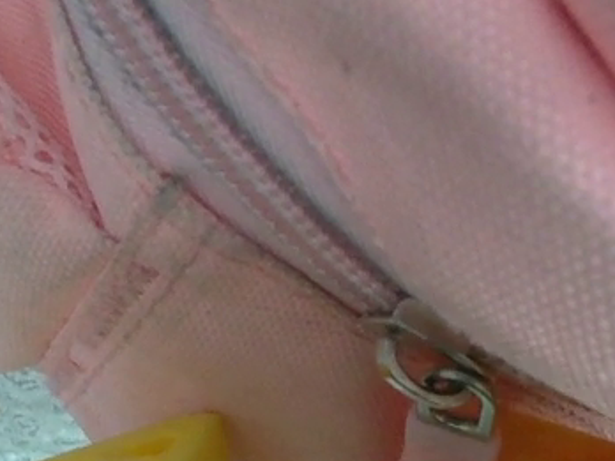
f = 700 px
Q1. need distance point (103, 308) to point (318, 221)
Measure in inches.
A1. 1.5

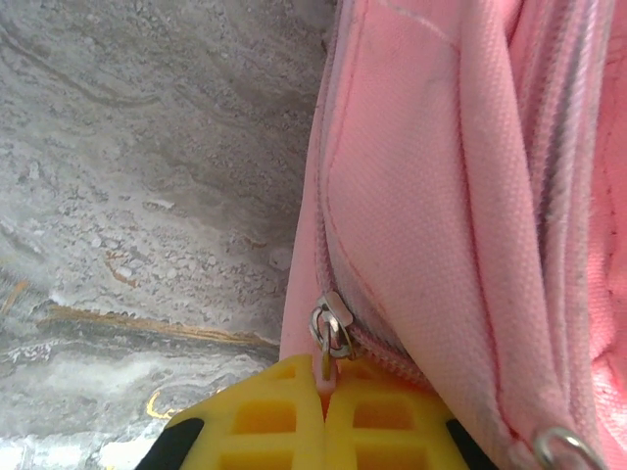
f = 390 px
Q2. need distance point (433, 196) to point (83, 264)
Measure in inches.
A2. 5.0

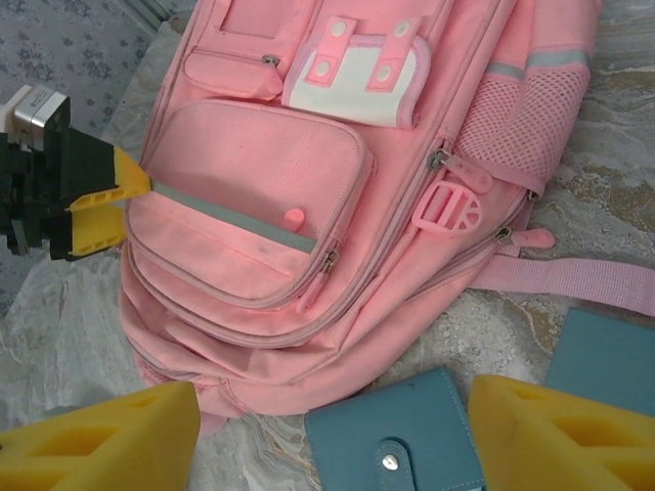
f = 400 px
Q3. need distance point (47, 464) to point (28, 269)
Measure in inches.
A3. 25.5

